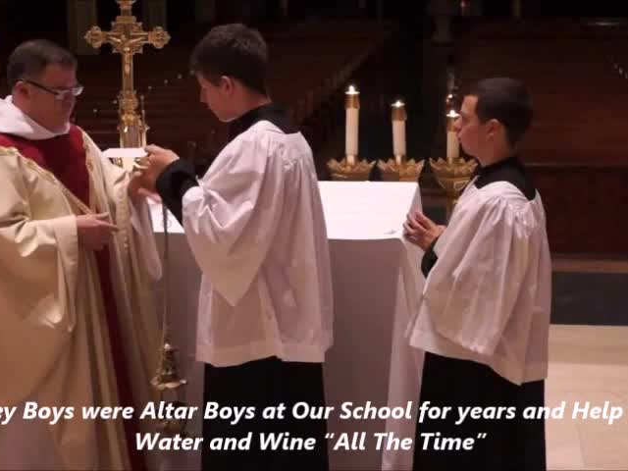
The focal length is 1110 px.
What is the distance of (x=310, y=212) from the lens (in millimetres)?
3096

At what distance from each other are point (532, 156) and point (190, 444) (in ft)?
16.0

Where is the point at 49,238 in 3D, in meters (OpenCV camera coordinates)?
(-0.74, 0.01, 3.10)

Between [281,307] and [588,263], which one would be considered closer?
[281,307]

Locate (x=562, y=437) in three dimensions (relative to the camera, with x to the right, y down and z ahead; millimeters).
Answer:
(1080, 875, 4799)

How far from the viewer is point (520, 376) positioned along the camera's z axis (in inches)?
123

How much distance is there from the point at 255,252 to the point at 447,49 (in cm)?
1749

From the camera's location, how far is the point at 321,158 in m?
11.2

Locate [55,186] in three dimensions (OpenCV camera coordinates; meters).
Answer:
(-0.75, -0.14, 3.20)

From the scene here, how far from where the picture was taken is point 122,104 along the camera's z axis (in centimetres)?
377

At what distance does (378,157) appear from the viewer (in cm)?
1176

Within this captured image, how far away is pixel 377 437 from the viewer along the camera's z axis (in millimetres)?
3838

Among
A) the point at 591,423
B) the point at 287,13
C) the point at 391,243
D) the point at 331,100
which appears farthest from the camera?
the point at 287,13

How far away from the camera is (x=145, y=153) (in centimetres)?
342

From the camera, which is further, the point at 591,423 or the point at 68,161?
the point at 591,423

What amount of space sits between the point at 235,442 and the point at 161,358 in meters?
0.37

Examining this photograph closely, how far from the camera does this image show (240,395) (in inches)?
127

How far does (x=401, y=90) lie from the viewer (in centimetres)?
1861

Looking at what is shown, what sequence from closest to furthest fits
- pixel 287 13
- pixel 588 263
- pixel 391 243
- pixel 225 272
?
pixel 225 272 → pixel 391 243 → pixel 588 263 → pixel 287 13

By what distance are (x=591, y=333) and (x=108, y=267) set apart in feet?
11.7

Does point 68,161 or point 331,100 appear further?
point 331,100

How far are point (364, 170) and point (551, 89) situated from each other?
20.9 feet

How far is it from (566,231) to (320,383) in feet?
16.0
